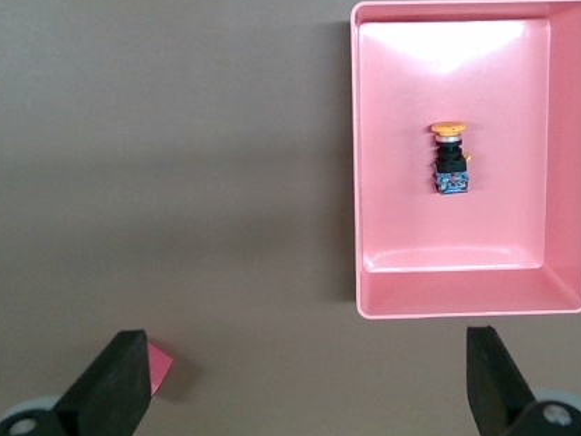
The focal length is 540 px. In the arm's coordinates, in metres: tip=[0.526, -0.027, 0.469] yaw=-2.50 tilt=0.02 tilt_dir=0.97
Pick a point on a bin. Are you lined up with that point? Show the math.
Bin: at (472, 7)
Going straight down, the gripper lands at: (339, 140)
Error right in the picture ≈ 0.137 m
Error up in the picture ≈ 0.142 m
Picture right, in the arm's axes = (cos(yaw), sin(yaw)) = (cos(-2.50), sin(-2.50)) = (-0.801, -0.598)
Picture up, in the arm's axes = (-sin(yaw), cos(yaw)) = (0.598, -0.801)
Move = error right · picture right + error up · picture up = 0.137 · (-0.801, -0.598) + 0.142 · (0.598, -0.801) = (-0.025, -0.196) m
Target = tip + move = (0.526, -0.027) + (-0.025, -0.196) = (0.501, -0.223) m
Length of the move = √((-0.025)² + (-0.196)²) = 0.198 m
Lined up (within 0.02 m)? 0.198 ≥ 0.02, so no
